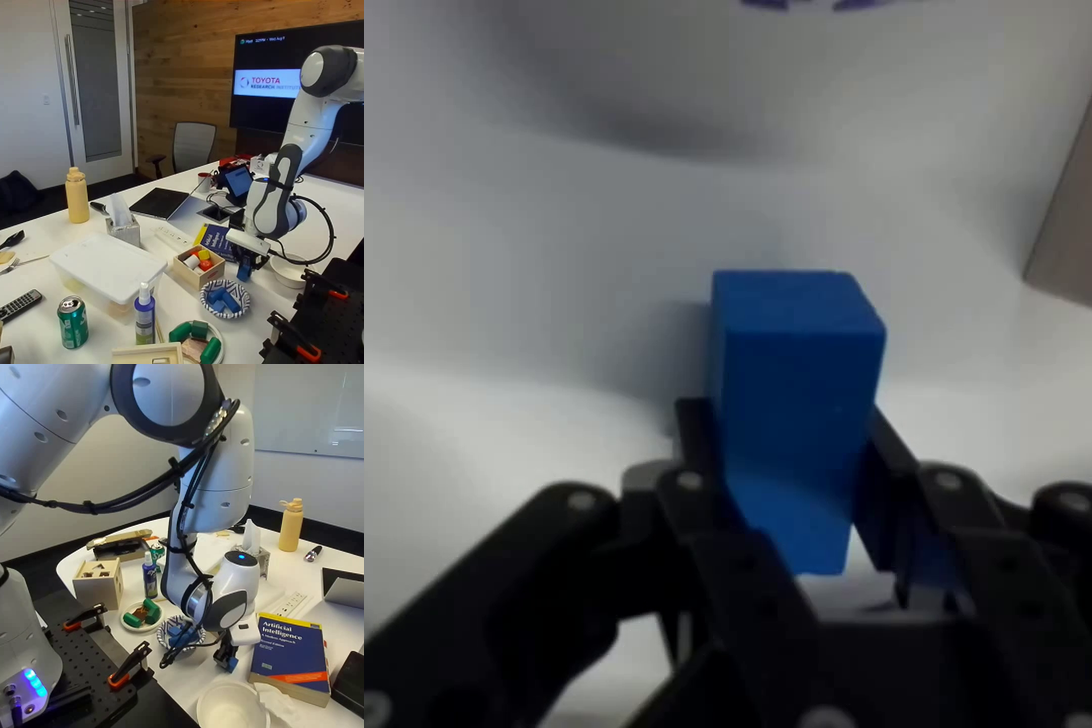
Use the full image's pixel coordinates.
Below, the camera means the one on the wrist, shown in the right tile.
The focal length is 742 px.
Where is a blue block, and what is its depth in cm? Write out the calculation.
Pixel: (799, 390)
Endpoints: (715, 419), (868, 426)
Apparent span = sqrt((868 - 715)^2 + (426 - 419)^2) = 153 px
Real span: about 2.9 cm
Distance = focal length * real span / apparent span = 742 * 2.9 / 153 = 14.1 cm
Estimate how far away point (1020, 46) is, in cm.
17.1
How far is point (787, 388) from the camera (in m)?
0.14
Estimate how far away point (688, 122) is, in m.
0.17
